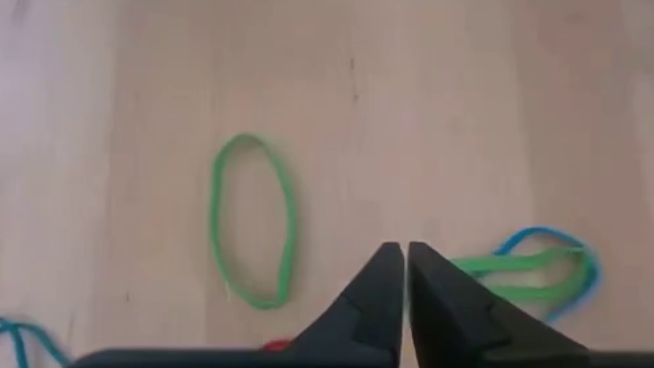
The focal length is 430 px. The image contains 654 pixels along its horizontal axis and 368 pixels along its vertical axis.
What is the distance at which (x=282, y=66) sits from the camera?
204 millimetres

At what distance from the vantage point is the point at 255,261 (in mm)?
183

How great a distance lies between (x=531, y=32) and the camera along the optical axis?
0.20 m

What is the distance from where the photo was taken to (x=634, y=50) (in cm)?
18.8

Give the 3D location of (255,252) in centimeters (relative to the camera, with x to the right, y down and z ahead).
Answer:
(-3.0, 2.9, 18.4)

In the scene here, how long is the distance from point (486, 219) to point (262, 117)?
0.11 metres

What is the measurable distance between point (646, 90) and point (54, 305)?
0.901 ft

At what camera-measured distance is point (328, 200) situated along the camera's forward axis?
186mm

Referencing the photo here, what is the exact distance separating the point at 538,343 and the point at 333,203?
129 mm

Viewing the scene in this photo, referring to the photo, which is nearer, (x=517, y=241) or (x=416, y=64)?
(x=517, y=241)

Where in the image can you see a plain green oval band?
(253, 221)

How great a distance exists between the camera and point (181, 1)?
21.9 centimetres

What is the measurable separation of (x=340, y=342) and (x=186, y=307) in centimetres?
13.8

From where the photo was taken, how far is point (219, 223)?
189mm

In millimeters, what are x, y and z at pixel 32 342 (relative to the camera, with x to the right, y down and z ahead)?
(-123, 66, 185)

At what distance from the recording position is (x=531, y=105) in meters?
0.19

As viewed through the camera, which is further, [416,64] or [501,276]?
[416,64]

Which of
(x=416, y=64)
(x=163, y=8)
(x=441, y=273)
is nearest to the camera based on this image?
(x=441, y=273)
